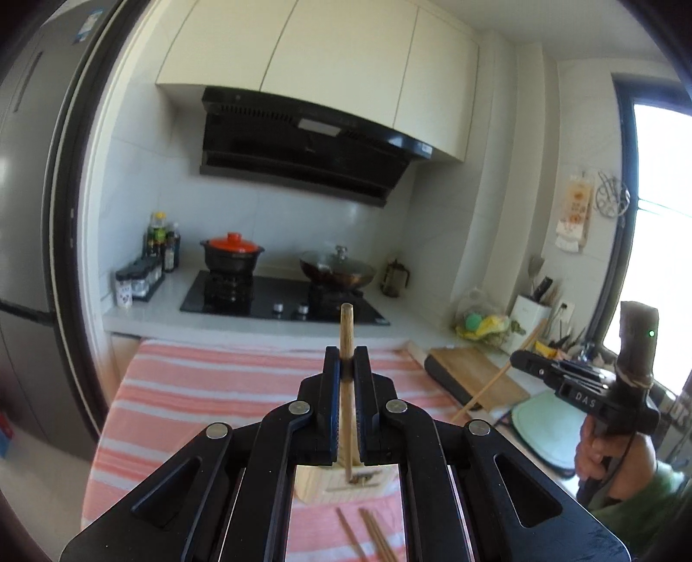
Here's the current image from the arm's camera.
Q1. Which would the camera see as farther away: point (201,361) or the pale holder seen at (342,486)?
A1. point (201,361)

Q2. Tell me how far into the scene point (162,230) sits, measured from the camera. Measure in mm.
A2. 900

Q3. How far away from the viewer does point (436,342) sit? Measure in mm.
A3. 931

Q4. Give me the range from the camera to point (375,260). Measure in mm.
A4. 1433

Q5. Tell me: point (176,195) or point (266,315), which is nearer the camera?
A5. point (266,315)

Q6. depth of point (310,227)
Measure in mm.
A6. 1264

